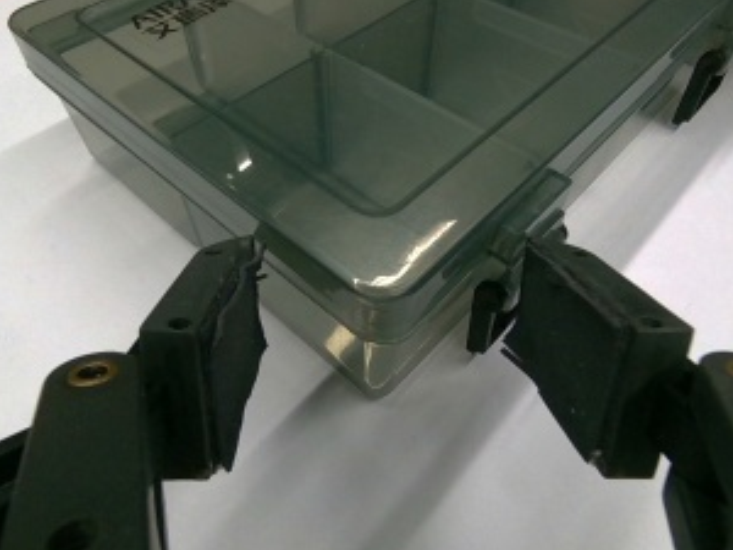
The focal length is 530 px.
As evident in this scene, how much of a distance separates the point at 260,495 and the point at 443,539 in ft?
0.126

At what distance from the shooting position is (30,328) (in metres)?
0.133

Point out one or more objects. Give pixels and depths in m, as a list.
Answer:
- black latch (489,314): 0.111 m

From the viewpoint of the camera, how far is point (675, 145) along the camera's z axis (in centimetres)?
17.8

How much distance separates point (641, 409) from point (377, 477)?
5.8cm

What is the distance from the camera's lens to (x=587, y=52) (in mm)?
129

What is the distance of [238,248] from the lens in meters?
0.098

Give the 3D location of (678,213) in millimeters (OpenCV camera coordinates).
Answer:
(93, -18, 160)

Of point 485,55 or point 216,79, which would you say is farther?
point 485,55

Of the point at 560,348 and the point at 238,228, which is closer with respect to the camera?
the point at 560,348

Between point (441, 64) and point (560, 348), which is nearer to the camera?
point (560, 348)

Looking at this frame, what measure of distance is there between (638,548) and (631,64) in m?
0.107

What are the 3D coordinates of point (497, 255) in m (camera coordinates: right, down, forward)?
(0.024, -0.004, 0.100)

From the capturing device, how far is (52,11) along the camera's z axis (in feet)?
0.463

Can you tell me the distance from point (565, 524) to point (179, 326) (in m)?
0.086

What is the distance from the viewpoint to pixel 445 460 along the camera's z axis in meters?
0.115

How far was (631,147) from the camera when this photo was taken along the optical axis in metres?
0.177

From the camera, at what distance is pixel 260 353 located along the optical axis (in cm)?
10.0
